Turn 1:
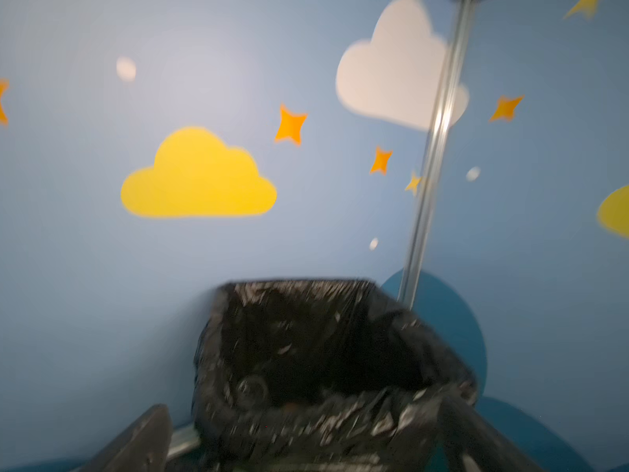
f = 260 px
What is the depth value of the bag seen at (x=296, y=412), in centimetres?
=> 21.5
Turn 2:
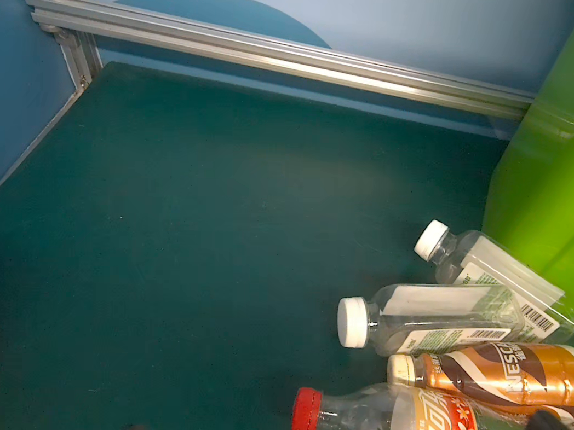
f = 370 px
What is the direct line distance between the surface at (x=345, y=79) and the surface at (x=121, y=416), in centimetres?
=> 40.8
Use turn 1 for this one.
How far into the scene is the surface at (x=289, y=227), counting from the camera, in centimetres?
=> 52.6
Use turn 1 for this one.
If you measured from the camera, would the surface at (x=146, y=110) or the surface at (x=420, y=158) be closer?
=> surface at (x=146, y=110)
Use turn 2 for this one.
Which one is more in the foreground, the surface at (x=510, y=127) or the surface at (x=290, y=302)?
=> surface at (x=290, y=302)
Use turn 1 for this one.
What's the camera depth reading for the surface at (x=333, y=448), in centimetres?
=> 19.9
